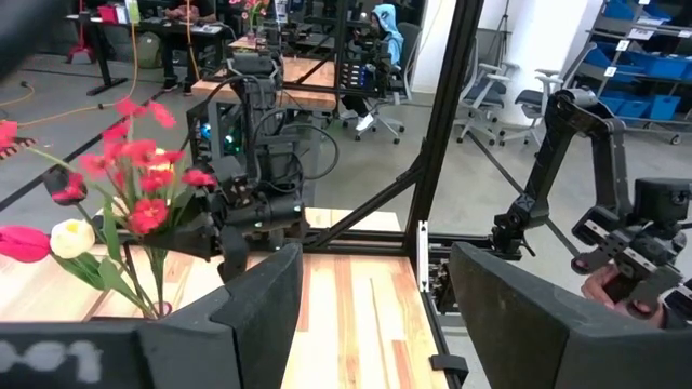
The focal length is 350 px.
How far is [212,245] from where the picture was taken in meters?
0.427

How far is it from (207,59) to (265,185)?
3723 mm

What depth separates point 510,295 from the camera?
0.073 metres

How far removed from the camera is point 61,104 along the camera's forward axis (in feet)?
11.120

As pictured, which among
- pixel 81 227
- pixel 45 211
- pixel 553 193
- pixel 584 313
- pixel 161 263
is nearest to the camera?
pixel 584 313

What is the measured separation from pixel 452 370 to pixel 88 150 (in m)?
3.176

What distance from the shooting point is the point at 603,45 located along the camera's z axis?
4.029 m

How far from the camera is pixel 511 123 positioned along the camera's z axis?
4.083 meters

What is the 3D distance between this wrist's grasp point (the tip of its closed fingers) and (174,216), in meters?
0.382

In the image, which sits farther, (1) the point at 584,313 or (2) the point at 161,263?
(2) the point at 161,263

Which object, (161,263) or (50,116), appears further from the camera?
(50,116)

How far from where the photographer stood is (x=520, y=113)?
4046 millimetres

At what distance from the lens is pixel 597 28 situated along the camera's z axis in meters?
3.942

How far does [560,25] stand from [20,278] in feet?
15.470

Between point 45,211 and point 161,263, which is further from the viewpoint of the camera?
point 45,211

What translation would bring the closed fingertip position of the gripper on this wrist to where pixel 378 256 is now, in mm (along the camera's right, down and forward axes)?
(63, 121, 722)

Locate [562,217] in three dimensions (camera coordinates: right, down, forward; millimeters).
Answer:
(1686, 158, 2731)

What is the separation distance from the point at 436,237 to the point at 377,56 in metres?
1.563

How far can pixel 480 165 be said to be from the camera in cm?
337.7

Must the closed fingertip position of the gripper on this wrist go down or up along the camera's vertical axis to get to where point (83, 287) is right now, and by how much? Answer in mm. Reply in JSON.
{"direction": "down", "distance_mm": 107}

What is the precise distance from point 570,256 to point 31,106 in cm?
473.6

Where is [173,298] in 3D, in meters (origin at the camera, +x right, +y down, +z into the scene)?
(-0.331, 0.192, 0.660)

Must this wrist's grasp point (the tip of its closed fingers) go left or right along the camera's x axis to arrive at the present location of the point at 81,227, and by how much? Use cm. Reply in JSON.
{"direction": "left", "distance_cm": 27.5}

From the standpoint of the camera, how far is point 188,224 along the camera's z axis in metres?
0.424

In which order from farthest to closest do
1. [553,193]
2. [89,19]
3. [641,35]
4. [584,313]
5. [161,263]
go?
[641,35] → [89,19] → [553,193] → [161,263] → [584,313]

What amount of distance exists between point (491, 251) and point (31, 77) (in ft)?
17.014

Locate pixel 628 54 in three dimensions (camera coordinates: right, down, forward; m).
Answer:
(3.290, -1.679, 4.058)
